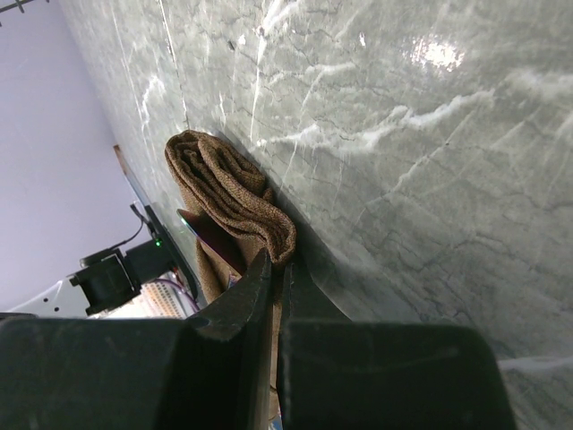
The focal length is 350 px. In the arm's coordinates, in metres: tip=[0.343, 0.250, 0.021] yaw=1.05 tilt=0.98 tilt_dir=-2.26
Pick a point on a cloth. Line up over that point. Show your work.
Cloth: pixel (224, 188)
Going straight down, the gripper lands at: (294, 250)
Offset right in the image ~ -0.032 m
Offset up in the image ~ 0.020 m
Image right, in the arm's axes = (cos(yaw), sin(yaw)) = (cos(1.05), sin(1.05)) = (0.498, 0.867)
Image up, in the arm's axes = (-sin(yaw), cos(yaw)) = (-0.867, 0.498)
Move = offset right * image right + offset up * image up = -0.032 * (0.498, 0.867) + 0.020 * (-0.867, 0.498) = (-0.033, -0.018) m
Goal = tip + move = (0.343, 0.250) + (-0.033, -0.018) = (0.310, 0.232) m
Distance to move = sqrt((-0.033)**2 + (-0.018)**2) = 0.038 m
Lined up already (within 0.02 m)? 0.038 >= 0.02, so no
